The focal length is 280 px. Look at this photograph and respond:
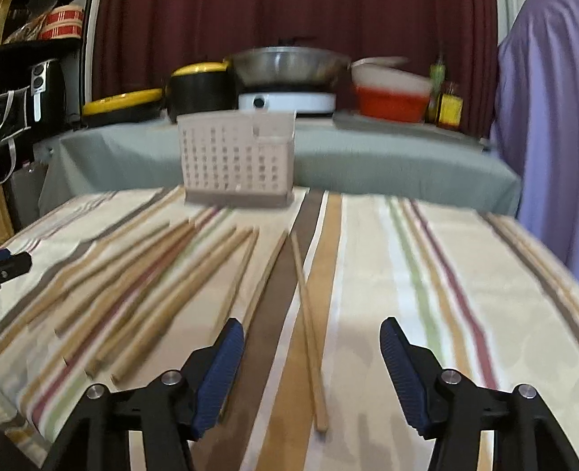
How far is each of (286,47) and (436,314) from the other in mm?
566

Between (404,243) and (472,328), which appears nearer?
(472,328)

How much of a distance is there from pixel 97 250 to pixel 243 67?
0.496 metres

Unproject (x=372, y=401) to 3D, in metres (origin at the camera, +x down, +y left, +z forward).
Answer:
(0.100, -0.049, 0.139)

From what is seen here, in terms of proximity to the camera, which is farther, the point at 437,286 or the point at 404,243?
the point at 404,243

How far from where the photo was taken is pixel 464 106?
2.282 feet

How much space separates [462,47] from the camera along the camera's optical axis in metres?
0.615

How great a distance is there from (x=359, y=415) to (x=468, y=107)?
0.945m

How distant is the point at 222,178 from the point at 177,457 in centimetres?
39.8

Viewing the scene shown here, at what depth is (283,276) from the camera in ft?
0.853

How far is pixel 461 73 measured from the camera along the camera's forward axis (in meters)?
0.671

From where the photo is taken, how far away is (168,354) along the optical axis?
0.564 feet

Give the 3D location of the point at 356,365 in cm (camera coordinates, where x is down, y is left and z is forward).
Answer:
(8.7, -4.4, 16.6)

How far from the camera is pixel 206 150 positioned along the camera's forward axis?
0.393 metres

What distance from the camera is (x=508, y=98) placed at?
0.565m

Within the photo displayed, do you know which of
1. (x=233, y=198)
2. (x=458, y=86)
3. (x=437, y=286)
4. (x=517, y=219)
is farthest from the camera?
(x=458, y=86)

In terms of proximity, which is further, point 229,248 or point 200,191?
point 200,191

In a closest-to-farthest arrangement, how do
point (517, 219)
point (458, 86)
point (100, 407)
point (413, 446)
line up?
point (100, 407), point (413, 446), point (517, 219), point (458, 86)

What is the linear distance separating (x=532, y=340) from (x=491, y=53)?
0.930 metres

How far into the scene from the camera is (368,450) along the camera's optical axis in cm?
11.0

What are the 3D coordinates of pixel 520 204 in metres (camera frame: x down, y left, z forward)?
(-0.082, -0.517, 0.458)

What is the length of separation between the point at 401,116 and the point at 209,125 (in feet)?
1.454

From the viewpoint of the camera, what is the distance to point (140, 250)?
11.87 inches
